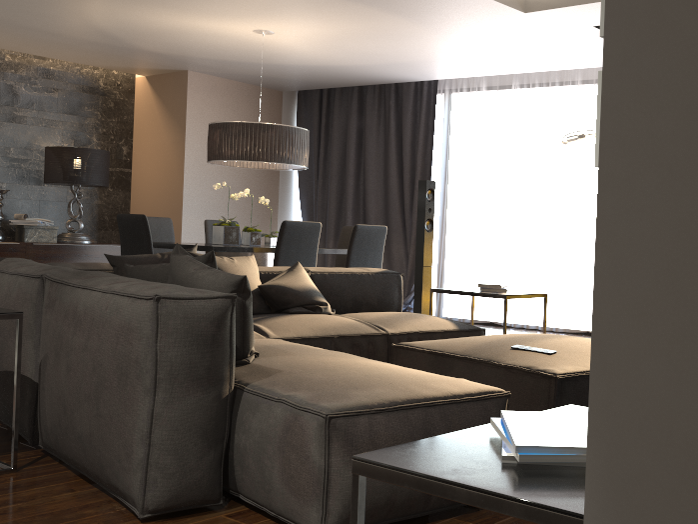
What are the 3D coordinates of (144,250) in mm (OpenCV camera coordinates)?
(-1433, -85, 6528)

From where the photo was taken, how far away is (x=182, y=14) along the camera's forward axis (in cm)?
691

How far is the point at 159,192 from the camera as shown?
31.7 feet

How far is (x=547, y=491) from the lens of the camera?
1.10 m

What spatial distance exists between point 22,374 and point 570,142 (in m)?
4.41

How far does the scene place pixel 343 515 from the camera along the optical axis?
2514 mm

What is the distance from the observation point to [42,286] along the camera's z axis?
360 centimetres

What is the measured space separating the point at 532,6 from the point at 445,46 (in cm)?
139

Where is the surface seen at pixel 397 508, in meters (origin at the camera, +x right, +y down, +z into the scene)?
(0.15, 0.73, 2.63)

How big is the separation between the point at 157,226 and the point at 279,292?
329 cm

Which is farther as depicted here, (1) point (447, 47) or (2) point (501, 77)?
(2) point (501, 77)

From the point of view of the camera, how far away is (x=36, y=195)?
9.35 metres

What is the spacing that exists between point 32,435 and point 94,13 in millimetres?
4389

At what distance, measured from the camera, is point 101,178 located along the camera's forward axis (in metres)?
9.15

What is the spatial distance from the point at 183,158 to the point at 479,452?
330 inches

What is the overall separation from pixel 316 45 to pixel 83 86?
3.13 m

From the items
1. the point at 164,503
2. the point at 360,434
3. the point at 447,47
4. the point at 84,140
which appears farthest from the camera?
the point at 84,140

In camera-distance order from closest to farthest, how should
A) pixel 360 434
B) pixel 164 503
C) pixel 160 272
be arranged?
1. pixel 360 434
2. pixel 164 503
3. pixel 160 272

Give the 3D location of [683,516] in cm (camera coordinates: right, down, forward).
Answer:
(27, 21, 68)

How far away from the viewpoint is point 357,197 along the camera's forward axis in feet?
32.6

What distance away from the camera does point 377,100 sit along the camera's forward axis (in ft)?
31.9

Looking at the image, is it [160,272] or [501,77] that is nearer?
[160,272]

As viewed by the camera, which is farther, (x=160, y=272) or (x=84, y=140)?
(x=84, y=140)
